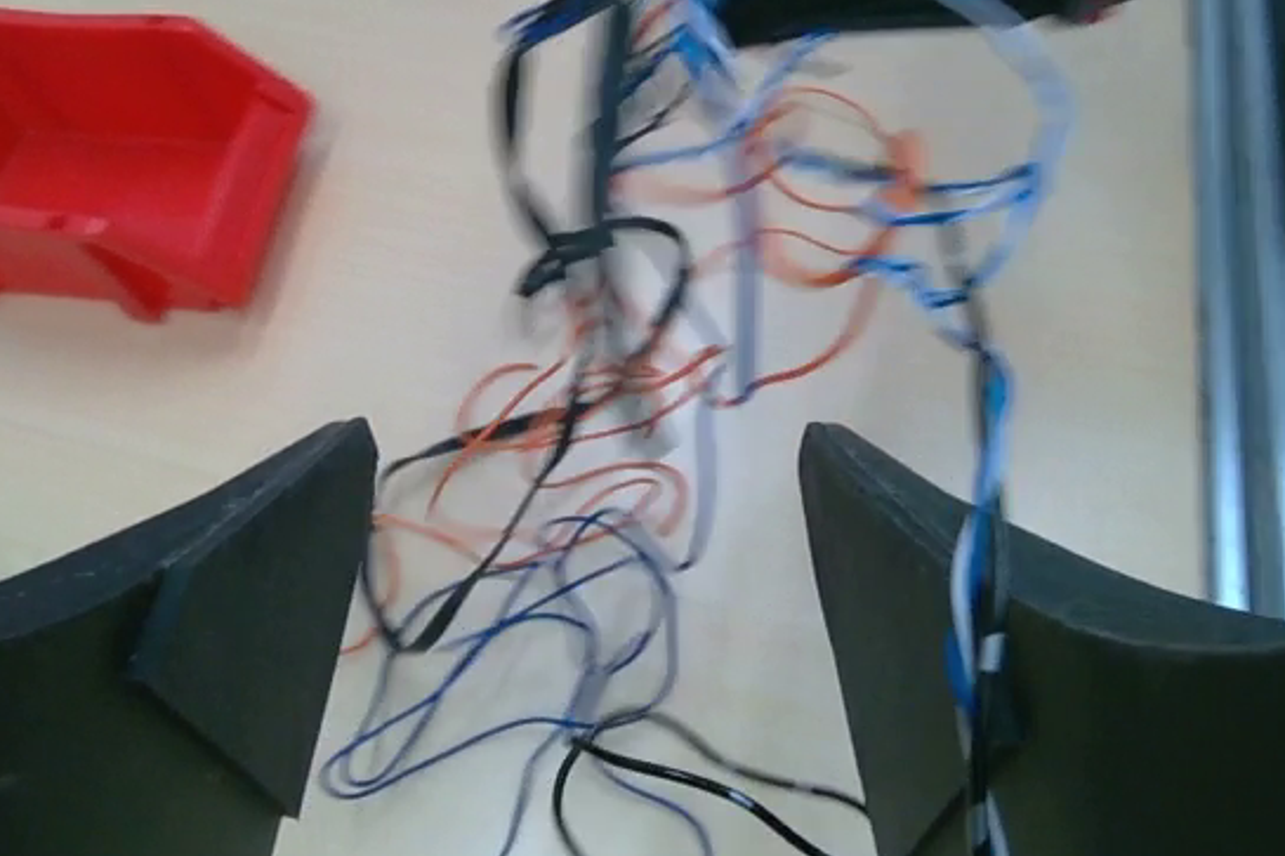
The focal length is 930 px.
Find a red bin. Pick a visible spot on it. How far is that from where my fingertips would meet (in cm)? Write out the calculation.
Where the fingertips would meet: at (583, 439), depth ≈ 14.9 cm
Red bin: at (107, 159), depth ≈ 47.5 cm
Ahead = object depth - fingertip depth = 47.5 - 14.9 = 32.6 cm
Right of the fingertips ≈ -26.0 cm
Down from the fingertips ≈ -10.9 cm
Straight-line distance = √(ahead² + right² + down²) = √(32.6² + (-26.0)² + (-10.9)²) = 43.1 cm
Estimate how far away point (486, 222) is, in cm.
44.8
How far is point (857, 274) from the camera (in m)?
0.42
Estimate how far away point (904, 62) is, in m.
0.48
